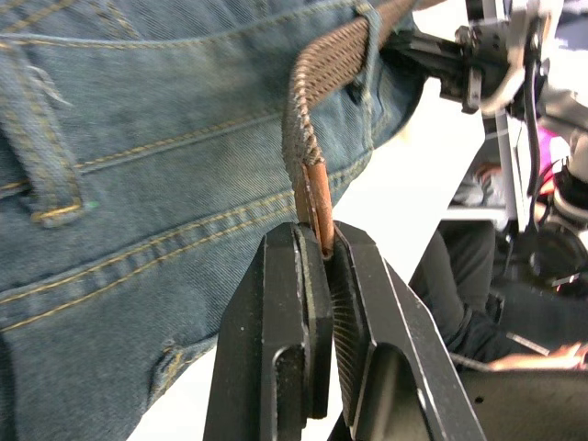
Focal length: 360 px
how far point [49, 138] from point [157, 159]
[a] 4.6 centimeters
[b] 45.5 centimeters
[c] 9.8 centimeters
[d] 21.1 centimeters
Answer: a
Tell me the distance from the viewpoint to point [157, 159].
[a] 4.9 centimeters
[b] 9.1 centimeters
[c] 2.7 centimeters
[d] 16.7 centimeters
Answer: d
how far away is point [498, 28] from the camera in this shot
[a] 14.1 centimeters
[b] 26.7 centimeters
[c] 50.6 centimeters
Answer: b
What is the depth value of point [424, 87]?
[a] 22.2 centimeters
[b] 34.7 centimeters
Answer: b
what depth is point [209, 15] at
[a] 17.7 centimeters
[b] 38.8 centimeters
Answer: a
